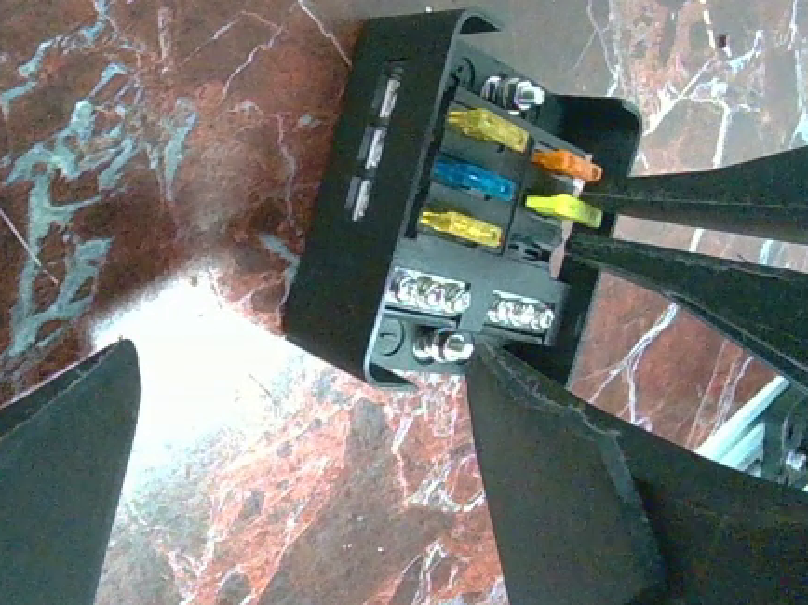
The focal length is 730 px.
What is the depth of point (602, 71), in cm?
24.6
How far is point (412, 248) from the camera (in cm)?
17.2
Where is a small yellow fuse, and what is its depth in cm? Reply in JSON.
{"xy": [553, 205], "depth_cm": 19.0}
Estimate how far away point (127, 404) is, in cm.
14.5
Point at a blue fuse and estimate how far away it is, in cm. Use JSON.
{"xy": [449, 172], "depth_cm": 17.2}
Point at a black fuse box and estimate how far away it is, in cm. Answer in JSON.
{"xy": [391, 296], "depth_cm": 16.9}
